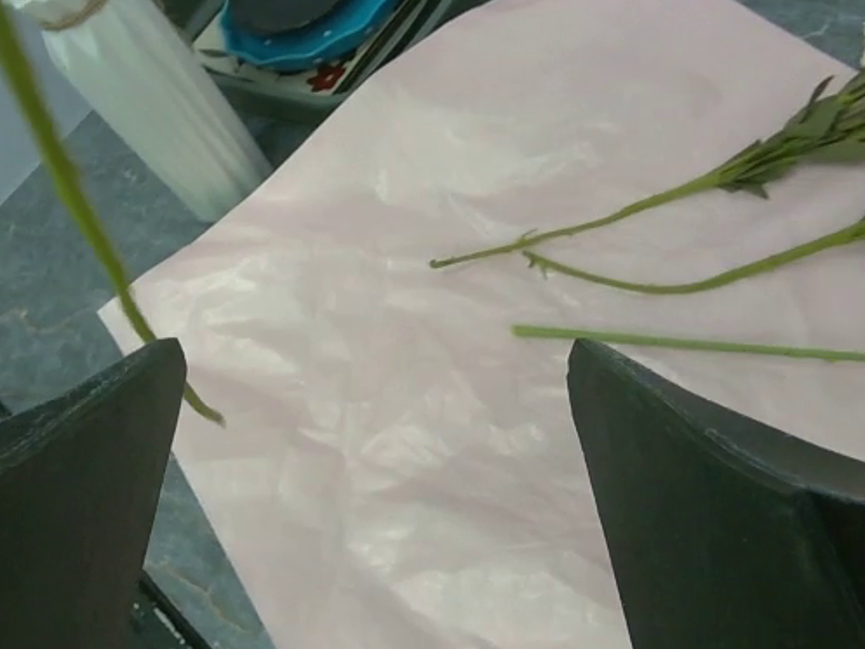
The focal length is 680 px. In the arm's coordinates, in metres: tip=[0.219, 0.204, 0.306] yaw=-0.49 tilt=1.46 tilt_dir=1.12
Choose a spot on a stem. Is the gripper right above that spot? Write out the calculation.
Stem: pixel (528, 331)
Going straight down, the gripper lands at: (544, 572)
Offset right in the image ~ 0.009 m (measured in the arm's xy plane; from this camera angle, the point appears left of the landing spot)
Offset up in the image ~ 0.149 m
Image right, in the arm's axes = (cos(yaw), sin(yaw)) = (cos(-0.49), sin(-0.49)) = (0.882, -0.471)
Image up, in the arm's axes = (-sin(yaw), cos(yaw)) = (0.471, 0.882)
Move = offset right * image right + offset up * image up = 0.009 * (0.882, -0.471) + 0.149 * (0.471, 0.882) = (0.078, 0.127) m
Target = tip + move = (0.219, 0.204) + (0.078, 0.127) = (0.297, 0.331) m
Distance to move = sqrt(0.078**2 + 0.127**2) = 0.149 m
Lined up (within 0.02 m)? 0.149 >= 0.02, so no
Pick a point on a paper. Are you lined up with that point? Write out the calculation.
Paper: pixel (392, 486)
Going straight down, the gripper lands at: (544, 572)
Offset right in the image ~ -0.089 m
Offset up in the image ~ 0.056 m
Image right, in the arm's axes = (cos(yaw), sin(yaw)) = (cos(-0.49), sin(-0.49)) = (0.882, -0.471)
Image up, in the arm's axes = (-sin(yaw), cos(yaw)) = (0.471, 0.882)
Move = offset right * image right + offset up * image up = -0.089 * (0.882, -0.471) + 0.056 * (0.471, 0.882) = (-0.052, 0.091) m
Target = tip + move = (0.219, 0.204) + (-0.052, 0.091) = (0.167, 0.295) m
Distance to move = sqrt((-0.052)**2 + 0.091**2) = 0.105 m
Lined up (within 0.02 m)? 0.105 >= 0.02, so no
